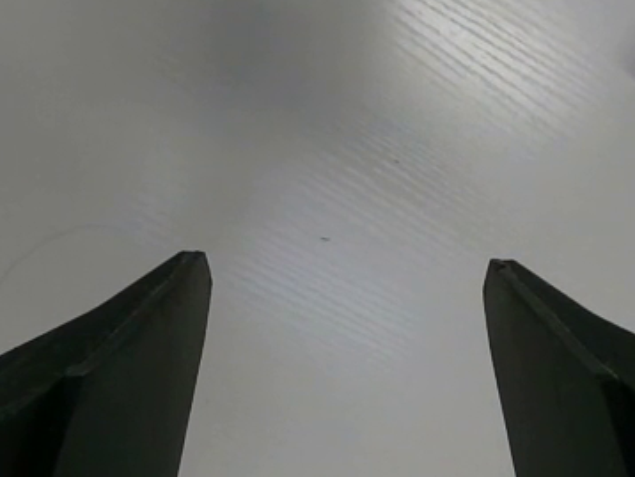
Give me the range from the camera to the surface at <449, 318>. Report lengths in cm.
33.7 cm

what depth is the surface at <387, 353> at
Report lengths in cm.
34.5 cm

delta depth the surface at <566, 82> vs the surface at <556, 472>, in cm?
18.6 cm

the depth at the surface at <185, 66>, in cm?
28.5 cm

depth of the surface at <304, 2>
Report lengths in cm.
27.4 cm

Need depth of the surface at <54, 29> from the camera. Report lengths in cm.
27.9 cm

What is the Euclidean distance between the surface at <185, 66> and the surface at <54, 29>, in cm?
5.4 cm

